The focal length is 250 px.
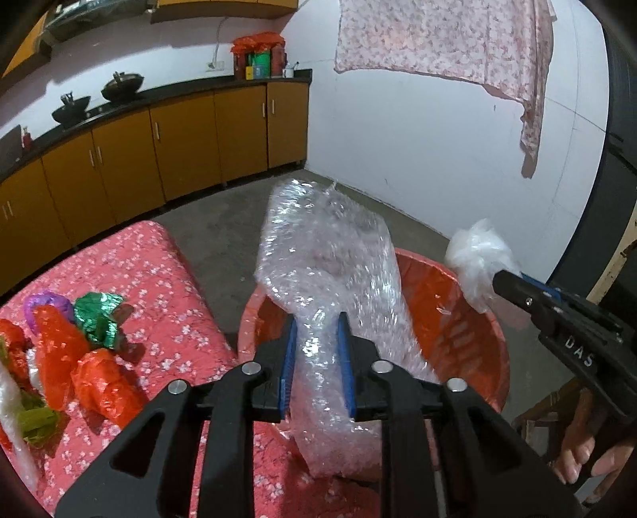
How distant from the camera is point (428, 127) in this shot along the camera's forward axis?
1.070m

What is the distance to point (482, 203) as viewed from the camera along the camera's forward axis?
3.330 feet

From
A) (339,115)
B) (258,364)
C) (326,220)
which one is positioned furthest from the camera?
(339,115)

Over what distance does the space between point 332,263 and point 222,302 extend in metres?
0.846

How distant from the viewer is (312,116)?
167.0 centimetres

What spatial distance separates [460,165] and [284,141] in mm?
1263

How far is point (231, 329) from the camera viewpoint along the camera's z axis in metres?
0.793

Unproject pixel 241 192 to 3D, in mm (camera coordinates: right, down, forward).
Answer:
(-528, -465, 1607)

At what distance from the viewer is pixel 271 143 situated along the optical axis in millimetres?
1643

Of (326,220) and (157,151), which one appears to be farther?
(157,151)

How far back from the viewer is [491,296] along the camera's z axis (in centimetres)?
14.5

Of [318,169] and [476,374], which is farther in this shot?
[318,169]

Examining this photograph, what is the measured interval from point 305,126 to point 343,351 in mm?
1981

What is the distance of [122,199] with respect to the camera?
112.3cm

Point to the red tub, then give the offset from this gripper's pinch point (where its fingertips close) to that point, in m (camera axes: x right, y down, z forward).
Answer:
(470, 319), offset (0.190, 0.039, 0.126)

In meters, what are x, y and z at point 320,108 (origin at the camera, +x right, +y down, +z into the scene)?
(0.017, -1.120, 1.574)

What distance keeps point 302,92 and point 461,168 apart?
1.269m

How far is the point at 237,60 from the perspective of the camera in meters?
1.424

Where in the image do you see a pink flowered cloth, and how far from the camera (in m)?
[159,287], 0.244 m
